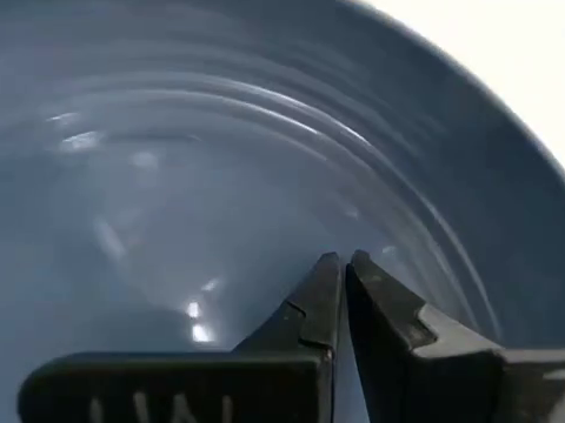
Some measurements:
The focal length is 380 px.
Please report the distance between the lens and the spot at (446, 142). 12.5 centimeters
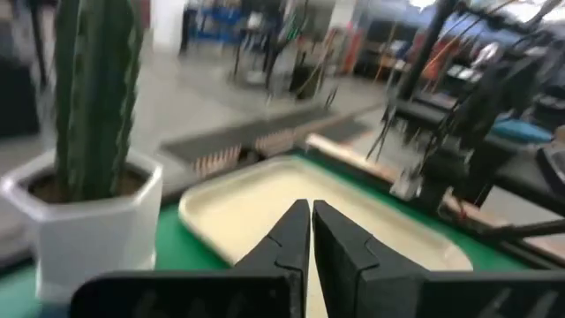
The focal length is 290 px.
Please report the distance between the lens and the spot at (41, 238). 27.3 centimeters
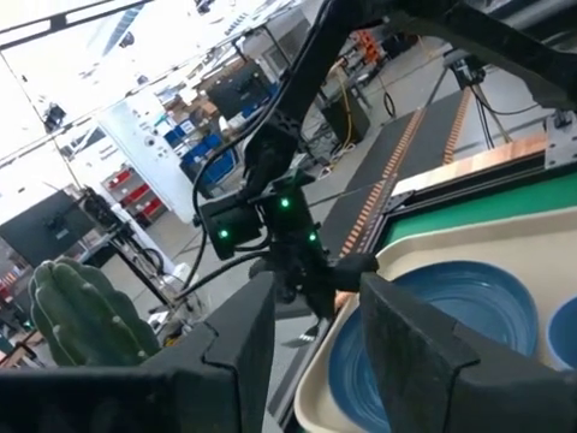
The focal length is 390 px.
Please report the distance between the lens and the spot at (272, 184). 48.0 centimeters
